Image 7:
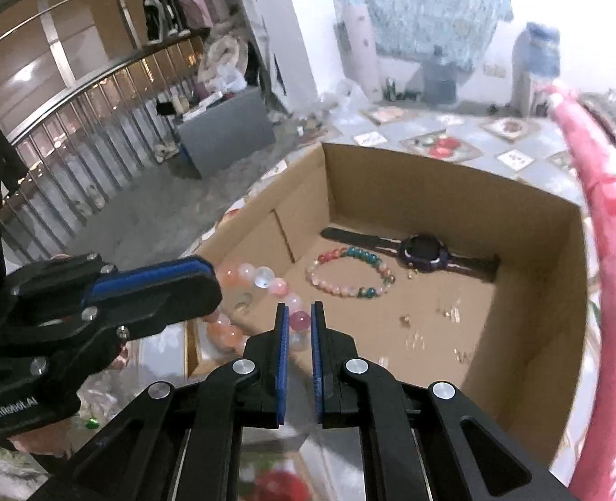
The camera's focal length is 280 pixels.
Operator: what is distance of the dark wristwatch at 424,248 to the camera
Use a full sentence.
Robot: From where the picture was taken, the dark wristwatch at 424,248 is about 30 centimetres away.
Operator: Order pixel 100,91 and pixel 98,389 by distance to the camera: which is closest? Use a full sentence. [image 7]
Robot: In the depth comparison of pixel 100,91 and pixel 98,389, the closer one is pixel 98,389.
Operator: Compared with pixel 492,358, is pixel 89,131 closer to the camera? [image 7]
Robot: nope
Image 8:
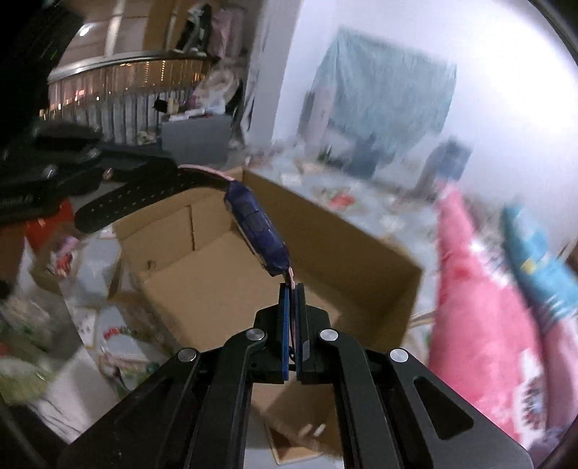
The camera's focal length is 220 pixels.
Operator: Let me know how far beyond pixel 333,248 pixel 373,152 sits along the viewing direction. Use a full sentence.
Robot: Behind pixel 333,248, at a greater camera distance, sits pixel 373,152, by 166 centimetres.
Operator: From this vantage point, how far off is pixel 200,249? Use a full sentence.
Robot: Relative to the camera, pixel 200,249 sits at a depth of 28 centimetres.
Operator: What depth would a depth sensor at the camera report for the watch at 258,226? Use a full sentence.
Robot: The distance from the camera to the watch at 258,226 is 9 centimetres.
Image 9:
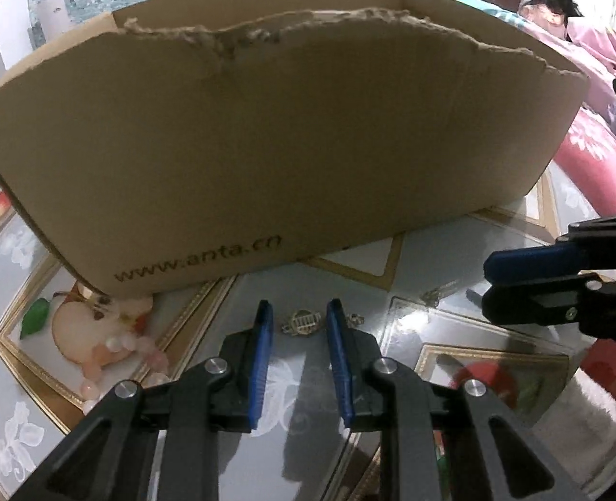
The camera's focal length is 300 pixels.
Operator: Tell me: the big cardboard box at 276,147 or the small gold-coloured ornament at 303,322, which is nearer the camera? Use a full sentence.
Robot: Between the big cardboard box at 276,147 and the small gold-coloured ornament at 303,322, the lens is nearest to the big cardboard box.
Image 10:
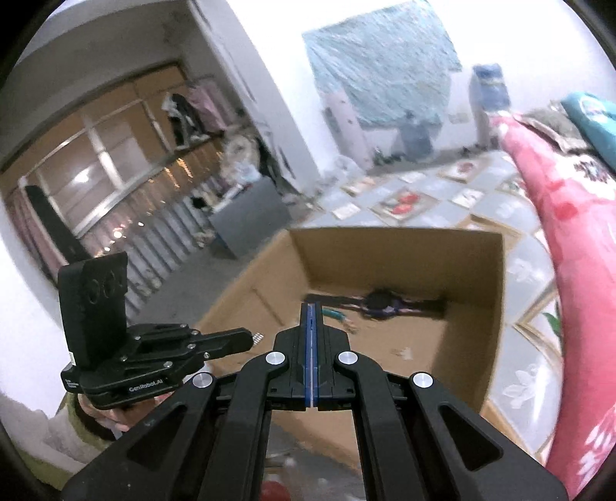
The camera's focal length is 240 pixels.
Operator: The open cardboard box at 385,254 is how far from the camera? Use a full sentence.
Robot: The range from the camera to the open cardboard box at 385,254 is 28 centimetres.
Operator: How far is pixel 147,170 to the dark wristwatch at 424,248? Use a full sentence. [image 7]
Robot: Pixel 147,170 and the dark wristwatch at 424,248 sit about 251 centimetres from each other.
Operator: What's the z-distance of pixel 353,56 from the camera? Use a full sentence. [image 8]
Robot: The estimated depth of pixel 353,56 from the camera is 156 centimetres.
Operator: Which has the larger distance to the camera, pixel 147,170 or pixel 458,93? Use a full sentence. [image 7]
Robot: Seen from the camera, of pixel 147,170 and pixel 458,93 the further one is pixel 147,170.
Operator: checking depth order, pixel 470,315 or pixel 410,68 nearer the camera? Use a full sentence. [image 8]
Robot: Comparing how far pixel 470,315 and pixel 410,68 are from the camera, the nearer is pixel 470,315.
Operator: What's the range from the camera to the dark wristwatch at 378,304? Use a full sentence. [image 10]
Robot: Relative to the camera, the dark wristwatch at 378,304 sits at a depth of 30 centimetres.
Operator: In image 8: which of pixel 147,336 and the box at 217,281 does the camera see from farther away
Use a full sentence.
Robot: Out of pixel 147,336 and the box at 217,281, the one further from the camera is the box at 217,281.
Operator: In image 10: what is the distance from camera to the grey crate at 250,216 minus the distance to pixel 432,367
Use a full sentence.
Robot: From the camera, the grey crate at 250,216 is more distant than pixel 432,367 by 148 centimetres.
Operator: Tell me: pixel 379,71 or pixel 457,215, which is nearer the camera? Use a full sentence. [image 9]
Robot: Comparing how far pixel 379,71 and pixel 457,215 are from the camera, the nearer is pixel 379,71.
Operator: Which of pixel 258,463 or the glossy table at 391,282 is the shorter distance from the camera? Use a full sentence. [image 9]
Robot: Looking at pixel 258,463 and the glossy table at 391,282, the camera sits closer to pixel 258,463.
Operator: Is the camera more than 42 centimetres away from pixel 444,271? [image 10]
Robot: nope
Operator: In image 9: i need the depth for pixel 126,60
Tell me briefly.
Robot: The depth of pixel 126,60 is 5 centimetres.
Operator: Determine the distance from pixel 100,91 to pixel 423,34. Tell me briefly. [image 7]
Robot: The 3D distance between pixel 100,91 and pixel 423,34 comes to 260 centimetres.
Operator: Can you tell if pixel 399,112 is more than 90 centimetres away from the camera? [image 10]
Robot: yep
